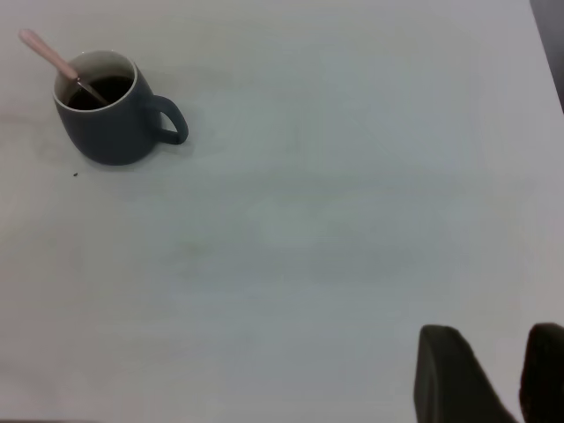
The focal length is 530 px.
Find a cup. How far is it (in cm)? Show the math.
Position in the image: (110, 119)
Edge pixels: (66, 131), (151, 89)
Apparent size = sqrt((151 - 66)^2 + (131 - 89)^2) = 95 px
Physical size: about 9.1 cm
Depth = focal length * physical size / apparent size = 530 * 9.1 / 95 = 50.8 cm
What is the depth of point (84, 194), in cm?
54.9
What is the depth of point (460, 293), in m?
0.494
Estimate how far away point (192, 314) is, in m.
0.486
